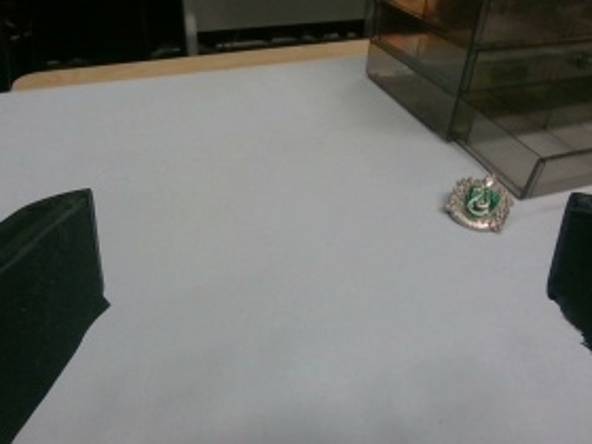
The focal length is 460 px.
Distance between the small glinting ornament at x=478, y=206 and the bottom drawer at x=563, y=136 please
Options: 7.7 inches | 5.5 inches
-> 5.5 inches
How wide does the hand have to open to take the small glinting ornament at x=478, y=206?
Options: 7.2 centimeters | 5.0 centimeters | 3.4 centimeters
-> 3.4 centimeters
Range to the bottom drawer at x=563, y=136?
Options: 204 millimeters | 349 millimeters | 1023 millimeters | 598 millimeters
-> 349 millimeters
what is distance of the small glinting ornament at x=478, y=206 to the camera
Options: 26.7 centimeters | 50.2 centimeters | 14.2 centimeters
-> 26.7 centimeters
